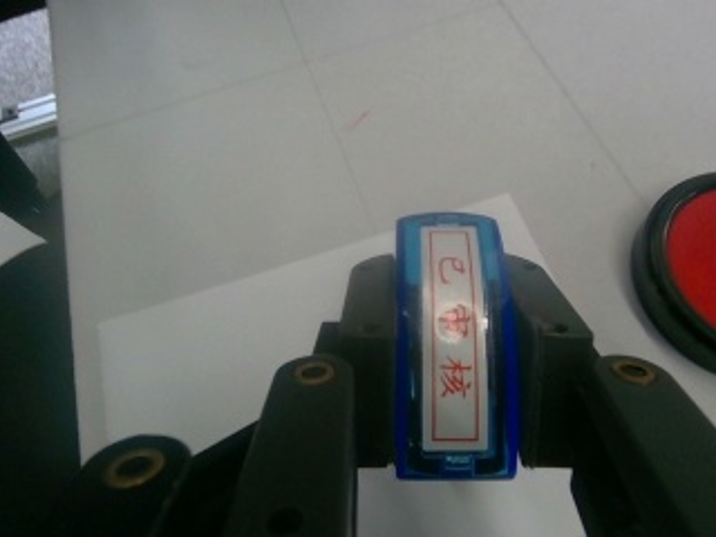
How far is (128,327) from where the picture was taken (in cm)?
16.8

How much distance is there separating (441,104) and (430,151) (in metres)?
0.024

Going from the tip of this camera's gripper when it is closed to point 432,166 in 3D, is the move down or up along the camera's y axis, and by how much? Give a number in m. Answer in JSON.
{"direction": "up", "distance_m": 0.045}

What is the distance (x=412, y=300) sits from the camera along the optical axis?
0.265ft

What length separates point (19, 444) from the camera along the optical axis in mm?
162

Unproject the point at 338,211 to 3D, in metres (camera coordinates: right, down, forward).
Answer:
(-0.006, -0.021, 0.178)

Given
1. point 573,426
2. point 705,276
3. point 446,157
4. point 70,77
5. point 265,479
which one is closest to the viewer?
point 265,479

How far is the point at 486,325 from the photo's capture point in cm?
7.6

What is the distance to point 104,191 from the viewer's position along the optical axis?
195 mm

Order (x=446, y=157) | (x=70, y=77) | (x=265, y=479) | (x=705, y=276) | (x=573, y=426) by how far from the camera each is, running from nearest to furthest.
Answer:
(x=265, y=479)
(x=573, y=426)
(x=705, y=276)
(x=446, y=157)
(x=70, y=77)

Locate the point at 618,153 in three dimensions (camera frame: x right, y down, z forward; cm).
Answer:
(9.7, -4.3, 17.3)

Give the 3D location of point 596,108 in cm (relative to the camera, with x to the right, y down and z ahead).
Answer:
(9.3, -6.3, 18.2)

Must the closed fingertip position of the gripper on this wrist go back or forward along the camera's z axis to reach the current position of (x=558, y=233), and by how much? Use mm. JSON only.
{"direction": "forward", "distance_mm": 51}

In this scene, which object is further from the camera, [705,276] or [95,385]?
[95,385]

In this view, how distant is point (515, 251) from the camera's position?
161mm

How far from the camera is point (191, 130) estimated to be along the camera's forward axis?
203 mm

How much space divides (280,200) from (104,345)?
7.6cm

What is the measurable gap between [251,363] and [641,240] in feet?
0.425

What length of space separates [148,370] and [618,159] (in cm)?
17.8

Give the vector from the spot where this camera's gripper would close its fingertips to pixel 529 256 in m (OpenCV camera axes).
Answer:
(0.039, -0.011, 0.049)

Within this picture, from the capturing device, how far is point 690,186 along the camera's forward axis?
14.9 cm

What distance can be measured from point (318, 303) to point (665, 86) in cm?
16.1

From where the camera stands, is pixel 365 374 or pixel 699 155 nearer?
pixel 365 374

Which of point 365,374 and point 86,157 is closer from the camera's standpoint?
point 365,374

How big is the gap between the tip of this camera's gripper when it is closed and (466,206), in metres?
0.070

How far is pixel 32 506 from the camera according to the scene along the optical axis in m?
0.153
